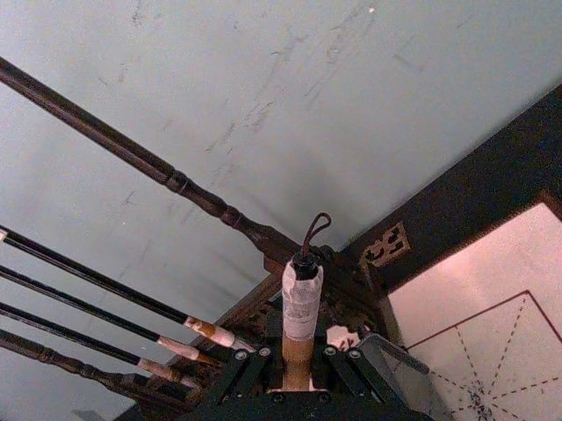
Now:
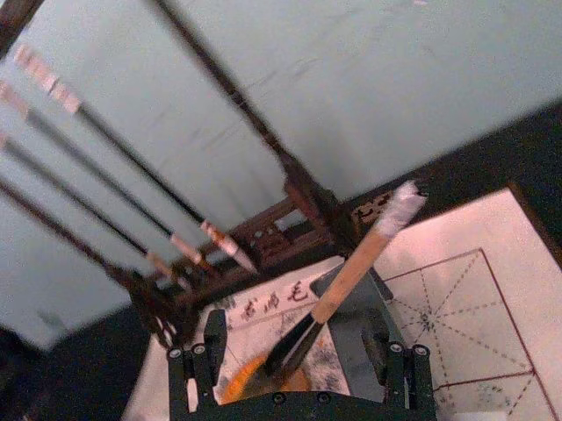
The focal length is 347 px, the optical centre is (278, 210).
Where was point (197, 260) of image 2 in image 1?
[194, 358]
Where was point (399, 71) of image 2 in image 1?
[372, 90]
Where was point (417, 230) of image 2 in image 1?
[441, 271]
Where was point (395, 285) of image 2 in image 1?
[428, 351]
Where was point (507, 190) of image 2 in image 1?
[543, 206]
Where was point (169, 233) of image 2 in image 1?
[156, 337]
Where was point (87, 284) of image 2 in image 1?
hidden
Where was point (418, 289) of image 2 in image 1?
[459, 356]
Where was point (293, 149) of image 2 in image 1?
[278, 200]
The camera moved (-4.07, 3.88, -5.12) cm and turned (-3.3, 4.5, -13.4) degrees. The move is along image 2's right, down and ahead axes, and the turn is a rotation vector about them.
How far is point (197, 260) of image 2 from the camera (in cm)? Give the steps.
Same point in image 1: (194, 358)
Lens distortion: small
Without the rotation = (194, 358) rotated by (3.3, -4.5, 13.4) degrees = (137, 312)
Parallax in x = 137 - 197 = -60 px
Pixels from centre = 137 - 278 = -141 px
Depth = (focal length * move right - pixels from centre * move ahead) / parallax = (347 * (-4.07) - (-141) * (-5.12)) / (-60) = (-1412.29 - 721.92) / (-60) = -2134.21 / (-60) = 35.6 cm
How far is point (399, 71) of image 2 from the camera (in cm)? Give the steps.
Same point in image 1: (372, 90)
Lens distortion: small
Without the rotation = (372, 90) rotated by (3.3, -4.5, 13.4) degrees = (372, 92)
Parallax in x = 372 - 399 = -27 px
Pixels from centre = 372 - 278 = 94 px
Depth = (focal length * move right - pixels from centre * move ahead) / parallax = (347 * (-4.07) - 94 * (-5.12)) / (-27) = (-1412.29 - (-481.28)) / (-27) = -931.01 / (-27) = 34.5 cm
